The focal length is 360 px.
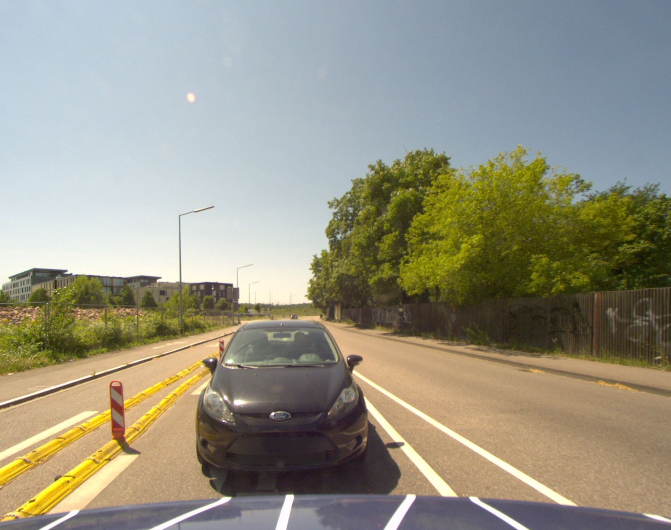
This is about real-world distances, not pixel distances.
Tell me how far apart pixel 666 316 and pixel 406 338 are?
40.4 feet

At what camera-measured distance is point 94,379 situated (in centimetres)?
823

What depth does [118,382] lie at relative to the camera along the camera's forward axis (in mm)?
8341

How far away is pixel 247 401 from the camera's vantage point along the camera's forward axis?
124 inches

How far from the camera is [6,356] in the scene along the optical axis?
10247 millimetres

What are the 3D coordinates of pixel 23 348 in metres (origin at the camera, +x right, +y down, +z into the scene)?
(-10.22, 2.66, 10.25)

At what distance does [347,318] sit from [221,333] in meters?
18.0

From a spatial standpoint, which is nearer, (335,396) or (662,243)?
(335,396)

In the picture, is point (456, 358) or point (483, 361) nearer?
point (483, 361)

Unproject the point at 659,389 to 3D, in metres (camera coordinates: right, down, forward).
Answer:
(6.67, 2.64, 8.12)

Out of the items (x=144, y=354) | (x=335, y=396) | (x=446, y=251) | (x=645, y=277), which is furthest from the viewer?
(x=645, y=277)

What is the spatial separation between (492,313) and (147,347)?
16.1 metres

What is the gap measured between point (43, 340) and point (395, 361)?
11940mm

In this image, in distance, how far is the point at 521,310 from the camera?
14937mm

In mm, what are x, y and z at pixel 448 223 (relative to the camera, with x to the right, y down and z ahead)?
(4625, -1671, 16342)

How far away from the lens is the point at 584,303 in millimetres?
12375

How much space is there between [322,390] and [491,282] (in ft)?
42.5

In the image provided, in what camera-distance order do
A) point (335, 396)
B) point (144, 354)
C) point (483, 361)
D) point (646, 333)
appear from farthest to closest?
point (144, 354)
point (483, 361)
point (646, 333)
point (335, 396)

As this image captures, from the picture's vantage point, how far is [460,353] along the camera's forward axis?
46.9 ft

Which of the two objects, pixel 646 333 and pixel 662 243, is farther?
pixel 662 243

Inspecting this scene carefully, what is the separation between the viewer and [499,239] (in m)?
17.7

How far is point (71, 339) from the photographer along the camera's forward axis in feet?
38.6

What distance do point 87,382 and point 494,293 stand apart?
16.0 m
